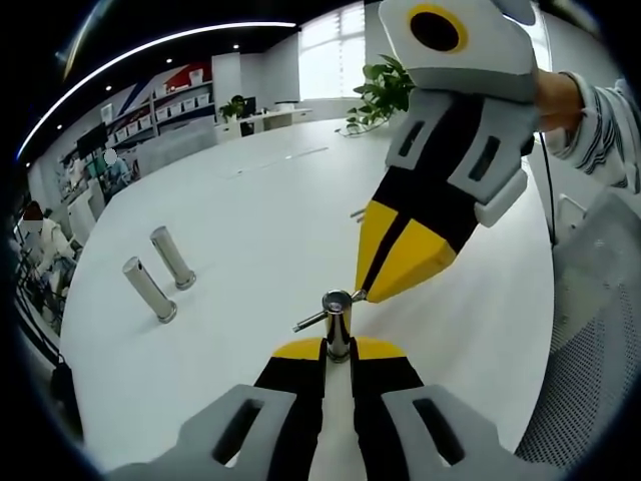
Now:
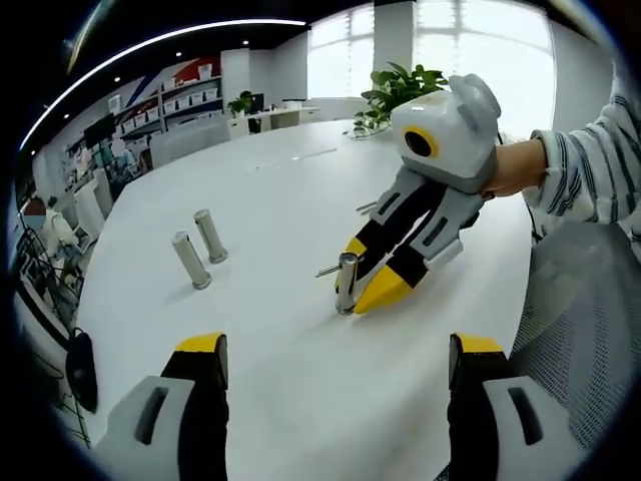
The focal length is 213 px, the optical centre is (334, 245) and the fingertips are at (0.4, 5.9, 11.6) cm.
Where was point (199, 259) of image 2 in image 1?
[159, 288]
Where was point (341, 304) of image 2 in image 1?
[333, 352]
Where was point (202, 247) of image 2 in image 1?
[164, 271]
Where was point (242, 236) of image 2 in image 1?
[218, 253]
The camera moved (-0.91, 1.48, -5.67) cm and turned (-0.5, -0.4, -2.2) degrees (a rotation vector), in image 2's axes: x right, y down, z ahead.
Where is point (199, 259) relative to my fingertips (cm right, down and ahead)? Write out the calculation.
Same point in image 1: (159, 288)
Lens distortion: too large to triangulate
Estimated depth ≈ 19.5 cm
Right of the camera ≈ -14.5 cm
Down from the camera ≈ 1.6 cm
From the fingertips = (right, down, depth) − fingertips = (-14.5, 1.6, 19.5) − (0.4, 5.9, 11.6) = (-14.9, -4.3, 7.9) cm
Between the fingers? no
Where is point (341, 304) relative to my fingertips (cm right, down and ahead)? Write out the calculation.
Same point in image 1: (333, 352)
Lens distortion: too large to triangulate
Estimated depth ≈ 18.1 cm
Right of the camera ≈ 0.6 cm
Down from the camera ≈ 5.2 cm
From the fingertips = (right, down, depth) − fingertips = (0.6, 5.2, 18.1) − (0.4, 5.9, 11.6) = (0.2, -0.7, 6.5) cm
Between the fingers? no
